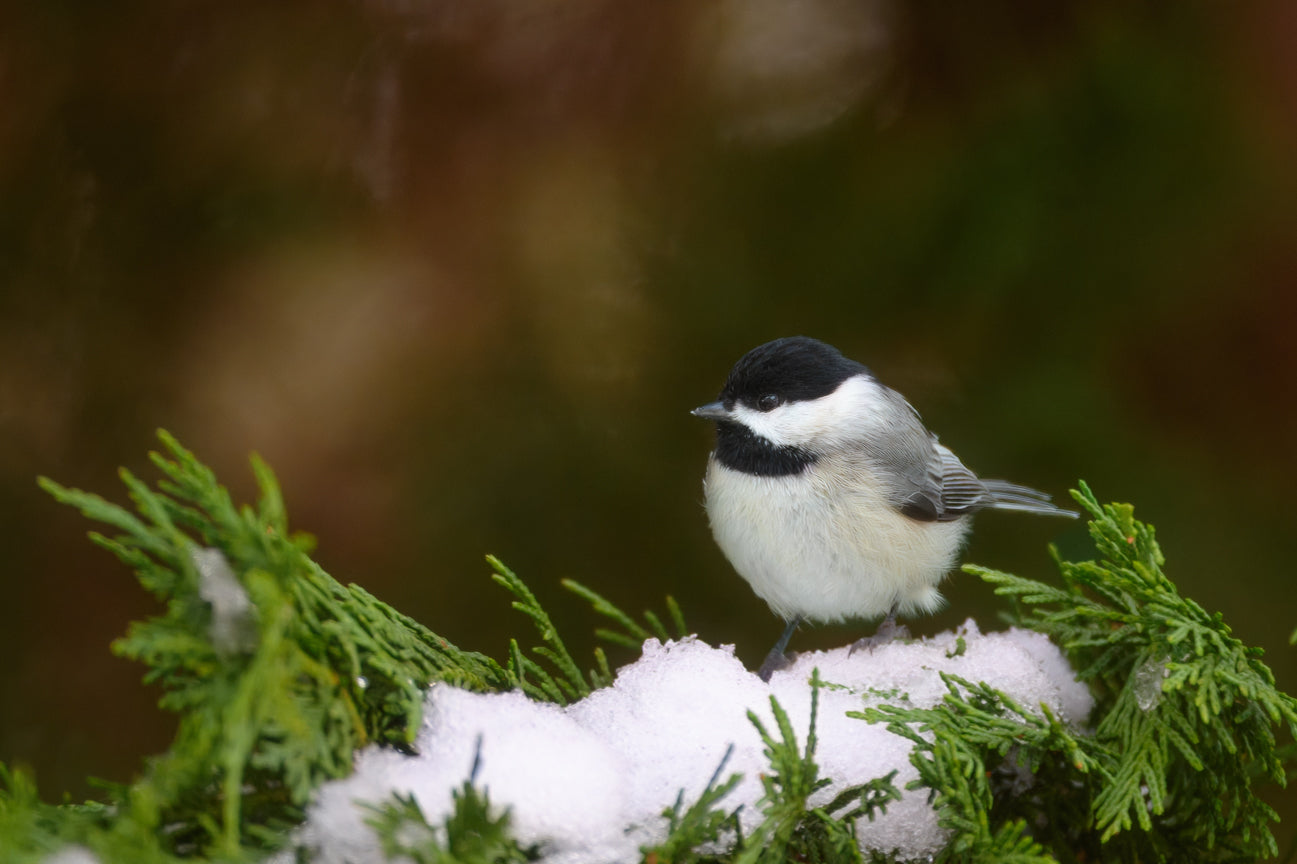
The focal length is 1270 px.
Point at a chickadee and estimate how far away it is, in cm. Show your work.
Pixel: (838, 492)
Opposite edges: (726, 385), (939, 593)
Apparent size = √((939 − 726)² + (593 − 385)²) = 298 px
Physical size ≈ 7.1 cm
Distance = focal length × physical size ÷ apparent size = 1270 × 7.1 ÷ 298 = 30.3 cm
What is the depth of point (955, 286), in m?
0.32
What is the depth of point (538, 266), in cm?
33.1
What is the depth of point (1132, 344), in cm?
32.7
